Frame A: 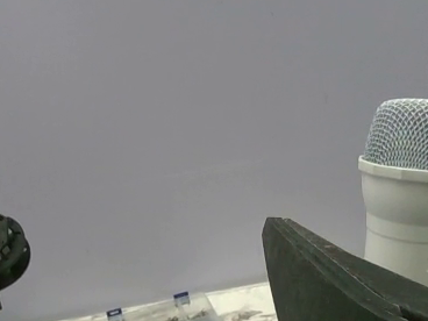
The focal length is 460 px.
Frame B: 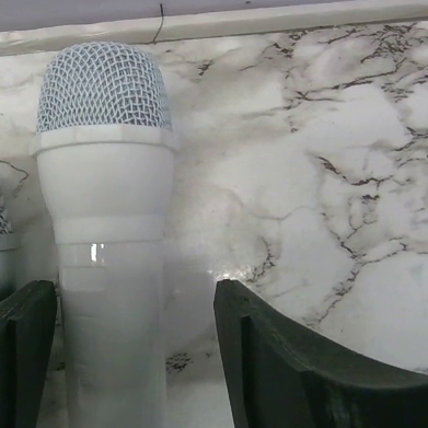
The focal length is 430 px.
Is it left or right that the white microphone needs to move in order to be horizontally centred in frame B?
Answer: right
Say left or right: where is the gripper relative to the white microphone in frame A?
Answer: left
